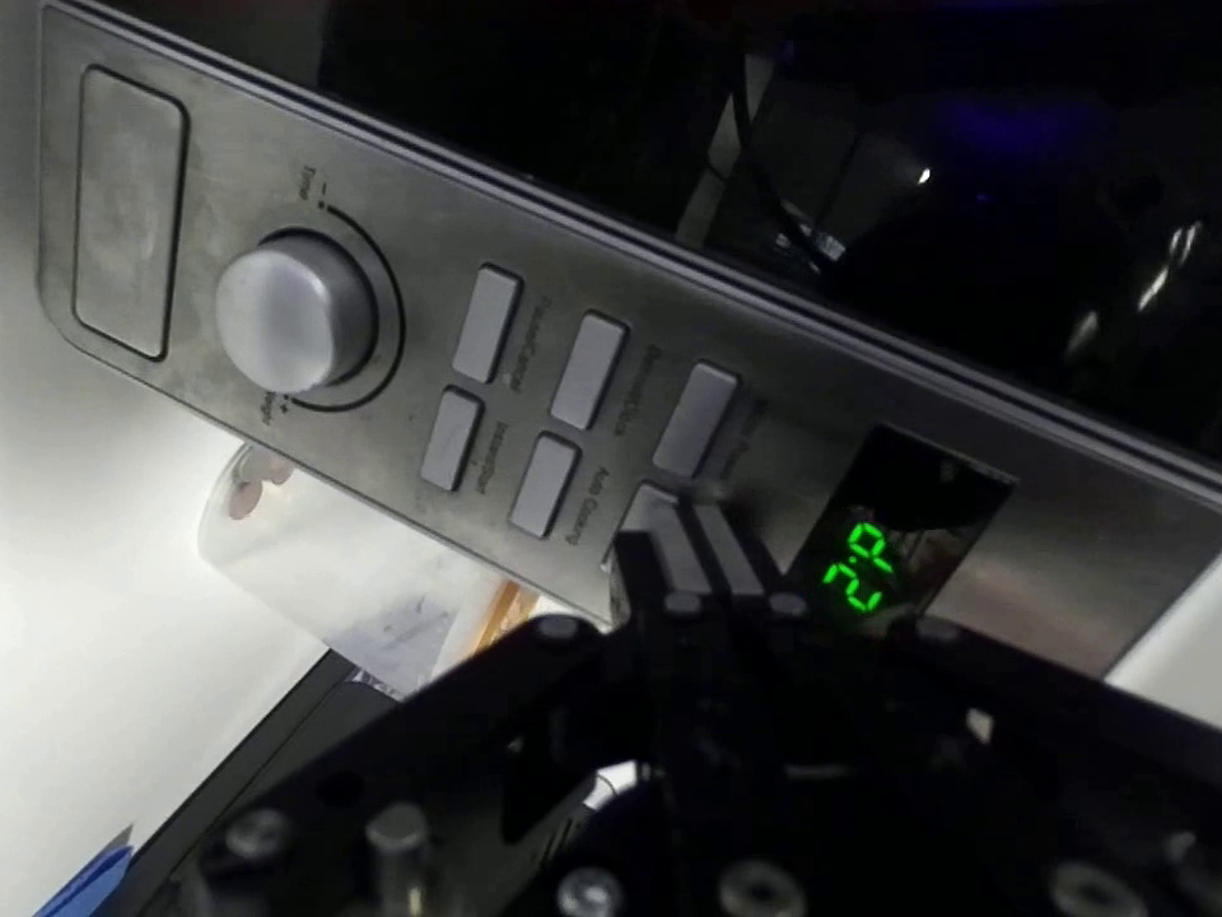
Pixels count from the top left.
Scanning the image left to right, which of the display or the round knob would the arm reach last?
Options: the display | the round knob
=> the display
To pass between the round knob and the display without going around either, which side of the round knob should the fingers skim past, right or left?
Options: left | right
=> right
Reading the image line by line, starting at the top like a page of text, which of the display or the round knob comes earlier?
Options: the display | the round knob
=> the round knob
